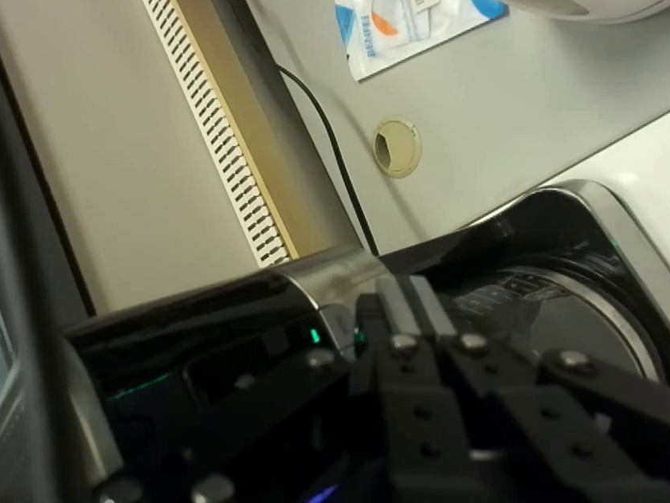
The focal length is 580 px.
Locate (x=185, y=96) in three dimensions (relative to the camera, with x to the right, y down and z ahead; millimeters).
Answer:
(-177, -182, 680)

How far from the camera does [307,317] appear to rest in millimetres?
203

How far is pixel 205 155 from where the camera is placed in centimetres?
66.2

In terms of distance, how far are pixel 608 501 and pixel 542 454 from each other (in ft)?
0.042

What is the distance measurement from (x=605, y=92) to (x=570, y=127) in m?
0.043

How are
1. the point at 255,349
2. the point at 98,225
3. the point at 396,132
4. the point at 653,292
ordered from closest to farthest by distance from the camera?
the point at 255,349, the point at 653,292, the point at 98,225, the point at 396,132

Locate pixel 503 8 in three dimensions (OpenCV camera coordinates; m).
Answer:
(0.169, -0.245, 0.603)

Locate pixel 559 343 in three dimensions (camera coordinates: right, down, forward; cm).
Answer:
(12.4, 5.1, 33.4)

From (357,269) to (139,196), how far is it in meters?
0.427

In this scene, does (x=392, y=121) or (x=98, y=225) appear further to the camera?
(x=392, y=121)

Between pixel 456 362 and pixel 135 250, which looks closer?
pixel 456 362

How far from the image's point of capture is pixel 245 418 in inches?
4.01

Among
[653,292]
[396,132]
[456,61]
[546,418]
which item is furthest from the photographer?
[396,132]

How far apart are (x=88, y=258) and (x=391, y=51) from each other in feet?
1.387

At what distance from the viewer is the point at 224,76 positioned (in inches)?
25.60

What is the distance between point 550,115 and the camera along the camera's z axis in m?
0.595

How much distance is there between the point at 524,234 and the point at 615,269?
64 mm

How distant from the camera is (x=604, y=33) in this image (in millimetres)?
545

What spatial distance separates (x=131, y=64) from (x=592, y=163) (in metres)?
0.498

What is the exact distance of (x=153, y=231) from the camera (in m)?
0.584

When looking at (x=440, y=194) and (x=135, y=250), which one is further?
(x=440, y=194)

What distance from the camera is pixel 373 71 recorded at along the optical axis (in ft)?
2.399

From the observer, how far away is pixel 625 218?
40.4cm
